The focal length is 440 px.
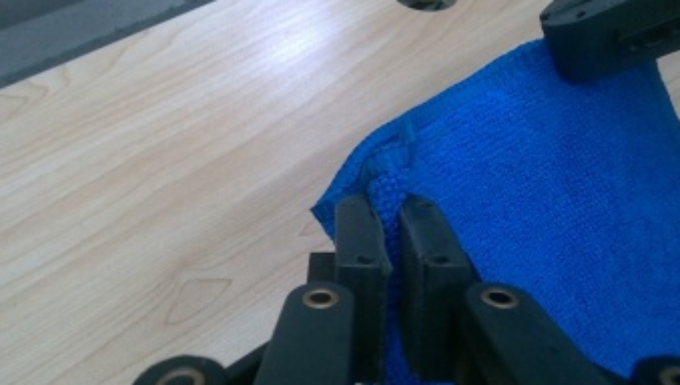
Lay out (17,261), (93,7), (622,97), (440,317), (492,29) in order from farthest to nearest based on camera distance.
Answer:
1. (93,7)
2. (492,29)
3. (17,261)
4. (622,97)
5. (440,317)

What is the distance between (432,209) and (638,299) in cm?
11.6

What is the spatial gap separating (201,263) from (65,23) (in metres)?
1.338

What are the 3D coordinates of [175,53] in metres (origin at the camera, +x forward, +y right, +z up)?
(0.276, -0.104, 0.088)

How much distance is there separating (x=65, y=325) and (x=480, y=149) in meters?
0.175

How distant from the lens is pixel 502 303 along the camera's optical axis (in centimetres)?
6.5

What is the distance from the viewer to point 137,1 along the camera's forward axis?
1279 millimetres

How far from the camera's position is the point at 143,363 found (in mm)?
168

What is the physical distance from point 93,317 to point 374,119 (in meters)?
0.168

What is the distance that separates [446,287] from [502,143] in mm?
66

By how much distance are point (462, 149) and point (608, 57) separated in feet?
0.199

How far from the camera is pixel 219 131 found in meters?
0.239

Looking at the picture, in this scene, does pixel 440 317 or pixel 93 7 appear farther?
pixel 93 7

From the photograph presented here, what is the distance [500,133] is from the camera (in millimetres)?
126

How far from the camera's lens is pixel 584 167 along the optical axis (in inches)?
5.99

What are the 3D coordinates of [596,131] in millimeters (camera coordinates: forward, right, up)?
(154, 91, 22)

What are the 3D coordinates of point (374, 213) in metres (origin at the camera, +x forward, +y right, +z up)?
(0.096, 0.008, -0.005)

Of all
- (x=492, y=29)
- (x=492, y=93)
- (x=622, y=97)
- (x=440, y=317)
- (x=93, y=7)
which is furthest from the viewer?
(x=93, y=7)

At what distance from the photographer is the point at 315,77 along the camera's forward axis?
26.6cm

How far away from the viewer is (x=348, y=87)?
262mm

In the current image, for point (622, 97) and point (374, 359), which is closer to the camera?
point (374, 359)

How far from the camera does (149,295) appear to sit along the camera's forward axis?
18.4 centimetres

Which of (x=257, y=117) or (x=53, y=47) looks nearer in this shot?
(x=257, y=117)
